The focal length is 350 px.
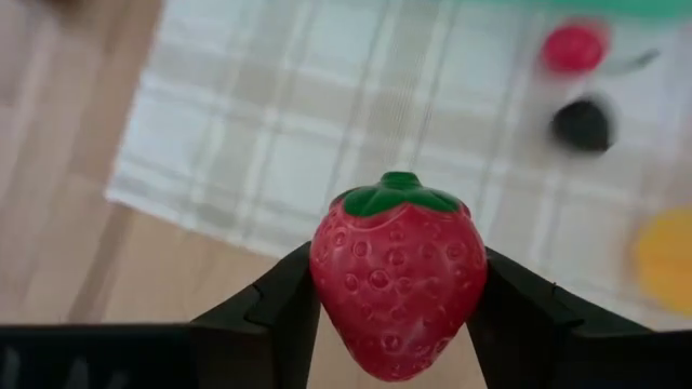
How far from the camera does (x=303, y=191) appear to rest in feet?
0.583

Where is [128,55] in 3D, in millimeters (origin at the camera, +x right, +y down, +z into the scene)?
(-124, -80, 194)

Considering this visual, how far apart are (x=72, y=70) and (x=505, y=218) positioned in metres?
0.248

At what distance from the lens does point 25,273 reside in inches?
7.31

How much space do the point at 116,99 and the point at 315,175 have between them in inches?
4.75

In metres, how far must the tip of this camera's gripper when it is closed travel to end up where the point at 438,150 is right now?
0.087

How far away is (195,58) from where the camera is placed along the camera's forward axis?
0.191 m

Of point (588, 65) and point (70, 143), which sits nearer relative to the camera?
point (588, 65)

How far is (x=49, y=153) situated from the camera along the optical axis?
19.2 cm

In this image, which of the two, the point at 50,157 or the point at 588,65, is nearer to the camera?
the point at 588,65

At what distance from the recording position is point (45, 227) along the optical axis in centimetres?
18.7

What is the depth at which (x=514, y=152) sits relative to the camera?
0.173 m

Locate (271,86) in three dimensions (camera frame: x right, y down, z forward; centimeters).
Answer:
(-4.1, -5.9, 18.6)

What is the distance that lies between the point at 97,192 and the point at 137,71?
0.070 meters

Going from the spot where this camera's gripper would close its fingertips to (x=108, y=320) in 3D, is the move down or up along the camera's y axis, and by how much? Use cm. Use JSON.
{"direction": "down", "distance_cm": 4.5}

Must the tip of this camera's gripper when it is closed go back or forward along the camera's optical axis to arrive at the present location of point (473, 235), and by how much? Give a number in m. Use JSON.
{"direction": "back", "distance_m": 0.035}

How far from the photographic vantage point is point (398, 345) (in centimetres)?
6.9

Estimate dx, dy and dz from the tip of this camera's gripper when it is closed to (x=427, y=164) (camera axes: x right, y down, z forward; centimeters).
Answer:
(2.9, -3.6, 6.6)

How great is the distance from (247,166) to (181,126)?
0.044 m

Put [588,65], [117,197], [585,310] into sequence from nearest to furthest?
[585,310]
[588,65]
[117,197]

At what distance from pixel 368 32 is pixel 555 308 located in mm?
165

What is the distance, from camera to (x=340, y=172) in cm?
17.8

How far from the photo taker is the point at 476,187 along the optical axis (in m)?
0.172

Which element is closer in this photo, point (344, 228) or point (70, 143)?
point (344, 228)

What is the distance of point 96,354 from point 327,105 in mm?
161

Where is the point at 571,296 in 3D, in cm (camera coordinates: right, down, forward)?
(4.4, 2.0, 6.9)

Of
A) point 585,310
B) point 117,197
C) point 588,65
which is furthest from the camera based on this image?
point 117,197
